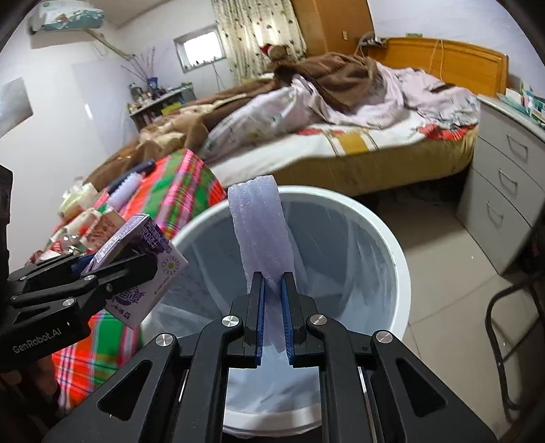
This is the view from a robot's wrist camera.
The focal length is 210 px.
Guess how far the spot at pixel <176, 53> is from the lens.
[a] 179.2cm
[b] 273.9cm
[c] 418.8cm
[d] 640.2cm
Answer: a
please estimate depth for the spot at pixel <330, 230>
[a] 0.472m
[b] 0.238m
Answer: b
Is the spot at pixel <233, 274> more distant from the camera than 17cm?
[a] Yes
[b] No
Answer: a
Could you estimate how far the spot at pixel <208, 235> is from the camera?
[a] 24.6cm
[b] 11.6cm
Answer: a
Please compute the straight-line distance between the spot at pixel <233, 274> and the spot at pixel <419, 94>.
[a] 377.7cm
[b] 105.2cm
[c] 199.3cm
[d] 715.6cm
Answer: b
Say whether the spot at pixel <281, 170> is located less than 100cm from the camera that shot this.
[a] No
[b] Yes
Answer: b
